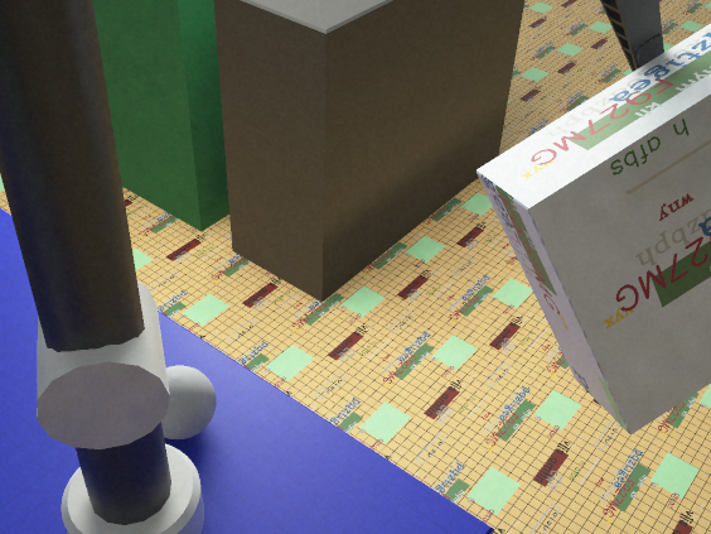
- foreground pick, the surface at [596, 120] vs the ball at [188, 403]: the surface at [596, 120]
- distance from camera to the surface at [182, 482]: 49.2 cm
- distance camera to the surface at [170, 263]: 174.8 cm
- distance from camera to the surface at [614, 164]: 39.7 cm
